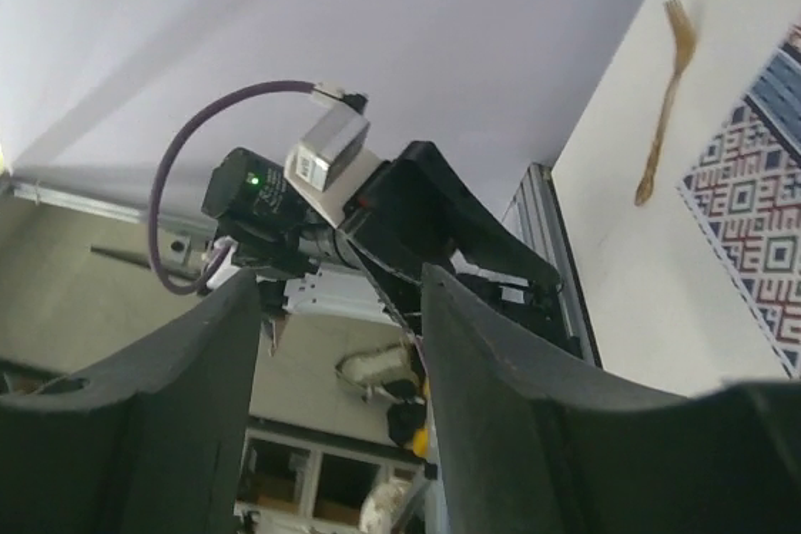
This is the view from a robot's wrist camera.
If I wanted my jaws lined up with the patterned placemat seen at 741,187, how far would I slide sideways? Answer in a sentence.

In the left-right direction, the patterned placemat is displaced from the claw by 11.9 in right.

By how much should the gripper move forward to bring its tips level with the patterned placemat? Answer in a sentence.

The along-axis distance from the fingertips to the patterned placemat works out to 7.8 in.

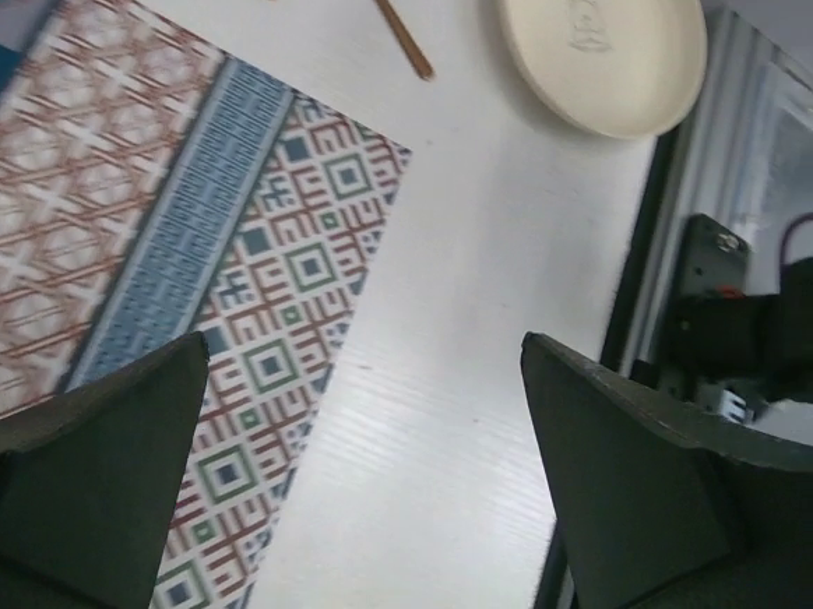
If I wanted my jaws lined up with the gold utensil seen at 419,63, how far would I slide sideways? Answer in a sentence.

In the left-right direction, the gold utensil seen at 419,63 is displaced from the claw by 1.4 in right.

By how much should the gripper move forward to bring its tips level with the cream plate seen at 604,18? Answer in a sentence.

The along-axis distance from the fingertips to the cream plate works out to 14.2 in.

